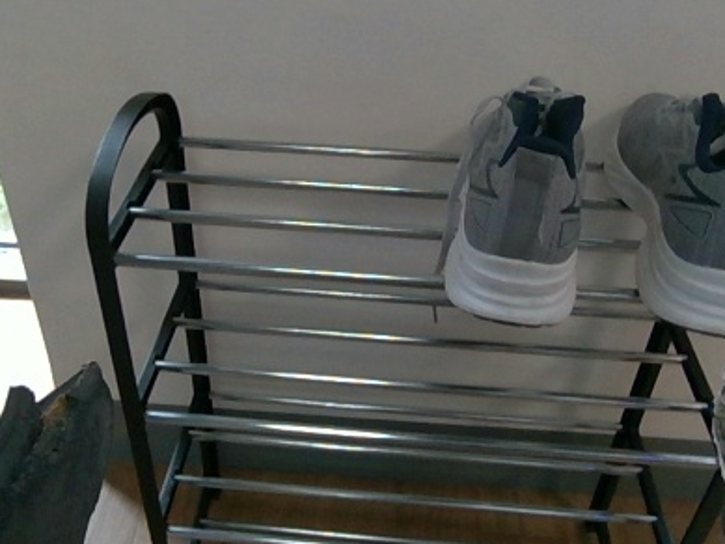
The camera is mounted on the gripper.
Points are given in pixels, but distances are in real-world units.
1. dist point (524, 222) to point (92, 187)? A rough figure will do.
28 cm
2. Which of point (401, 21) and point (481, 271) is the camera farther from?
point (401, 21)
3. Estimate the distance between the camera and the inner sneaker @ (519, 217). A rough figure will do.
44 cm
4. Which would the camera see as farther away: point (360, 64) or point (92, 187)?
point (360, 64)
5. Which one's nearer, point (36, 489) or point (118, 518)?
point (36, 489)
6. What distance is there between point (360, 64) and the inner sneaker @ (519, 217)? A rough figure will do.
23 cm
